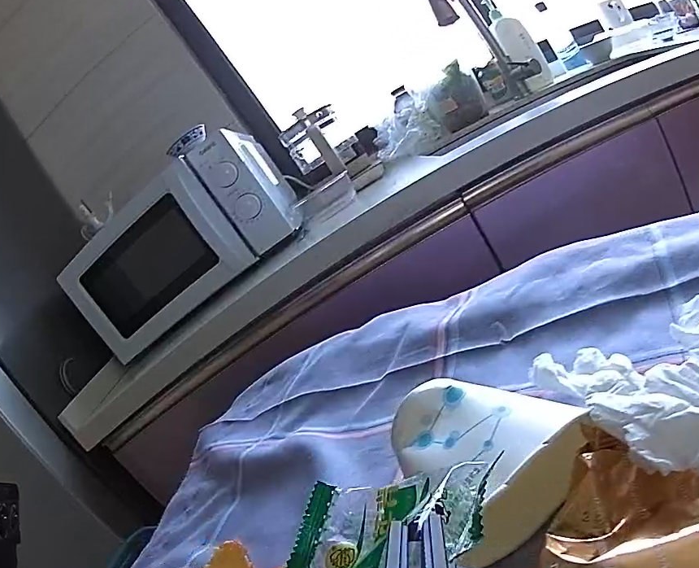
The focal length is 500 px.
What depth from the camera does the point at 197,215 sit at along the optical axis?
2.778 ft

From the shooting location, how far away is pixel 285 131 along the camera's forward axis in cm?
113.6

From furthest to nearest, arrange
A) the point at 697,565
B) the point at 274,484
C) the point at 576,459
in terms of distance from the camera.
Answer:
the point at 274,484 → the point at 576,459 → the point at 697,565

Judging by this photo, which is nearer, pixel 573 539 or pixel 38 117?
pixel 573 539

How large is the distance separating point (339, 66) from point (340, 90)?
7.3cm

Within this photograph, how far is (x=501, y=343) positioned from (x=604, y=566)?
20.3cm

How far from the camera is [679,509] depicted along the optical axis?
0.415ft

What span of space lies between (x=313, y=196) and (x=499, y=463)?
795mm

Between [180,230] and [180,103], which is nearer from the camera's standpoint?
[180,230]

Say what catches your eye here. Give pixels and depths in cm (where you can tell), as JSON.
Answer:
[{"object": "gold snack bag", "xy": [638, 558], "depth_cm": 11.8}, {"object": "microwave", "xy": [179, 253], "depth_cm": 89.0}, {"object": "tipped white paper cup", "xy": [511, 430], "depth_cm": 18.0}, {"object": "green-and-clear wrapper", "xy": [382, 538]}]

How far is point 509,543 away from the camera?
0.522ft

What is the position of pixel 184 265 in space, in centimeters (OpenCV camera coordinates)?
(-30.6, -4.5, 89.6)

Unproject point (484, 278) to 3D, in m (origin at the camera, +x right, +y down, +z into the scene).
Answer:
(0.189, -0.011, 0.689)

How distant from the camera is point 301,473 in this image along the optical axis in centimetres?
31.9

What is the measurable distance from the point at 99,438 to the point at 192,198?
43.8 centimetres

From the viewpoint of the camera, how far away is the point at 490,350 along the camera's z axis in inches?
12.64

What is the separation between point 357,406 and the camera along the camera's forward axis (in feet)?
1.188

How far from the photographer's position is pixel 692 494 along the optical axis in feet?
0.422
